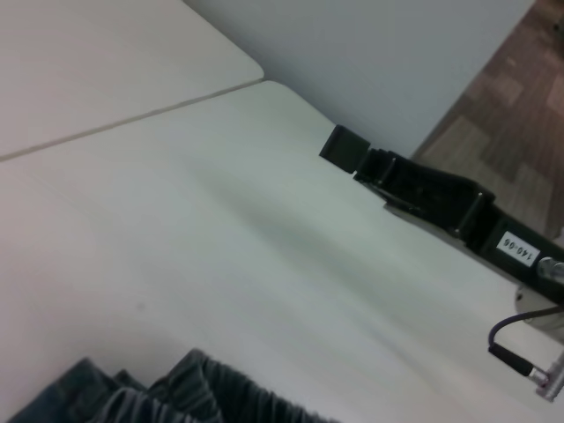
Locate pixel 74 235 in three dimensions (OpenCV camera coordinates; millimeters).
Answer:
(-132, 14, 353)

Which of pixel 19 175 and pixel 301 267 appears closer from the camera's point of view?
pixel 19 175

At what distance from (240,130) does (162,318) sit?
25.5 cm

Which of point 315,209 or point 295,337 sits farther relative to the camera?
point 315,209

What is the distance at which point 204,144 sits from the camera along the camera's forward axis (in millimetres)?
496

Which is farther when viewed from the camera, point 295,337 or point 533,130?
point 533,130

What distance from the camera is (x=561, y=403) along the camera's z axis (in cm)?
46.4

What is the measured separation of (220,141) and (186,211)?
11.5 centimetres

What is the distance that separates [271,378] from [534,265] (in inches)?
6.66

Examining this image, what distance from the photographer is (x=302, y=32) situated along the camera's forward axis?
0.64m

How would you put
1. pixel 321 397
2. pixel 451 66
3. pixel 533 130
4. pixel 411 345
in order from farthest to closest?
1. pixel 533 130
2. pixel 451 66
3. pixel 411 345
4. pixel 321 397

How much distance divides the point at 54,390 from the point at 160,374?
0.06 metres

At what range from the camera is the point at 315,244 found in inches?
18.31

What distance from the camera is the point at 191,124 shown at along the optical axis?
0.51 m

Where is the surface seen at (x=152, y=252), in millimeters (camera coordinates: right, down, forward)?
(-86, 27, 374)

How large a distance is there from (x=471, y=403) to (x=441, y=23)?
37.7cm

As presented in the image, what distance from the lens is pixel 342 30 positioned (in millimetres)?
619

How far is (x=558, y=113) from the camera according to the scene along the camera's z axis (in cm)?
403.9

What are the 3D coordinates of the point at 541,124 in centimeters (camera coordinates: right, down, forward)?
(178.4, -60.2, 364.6)

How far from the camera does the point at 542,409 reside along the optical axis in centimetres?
44.7

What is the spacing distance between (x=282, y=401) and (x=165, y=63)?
0.38 meters

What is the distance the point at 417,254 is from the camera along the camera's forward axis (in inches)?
20.80

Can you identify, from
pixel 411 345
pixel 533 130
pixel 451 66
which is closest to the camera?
pixel 411 345
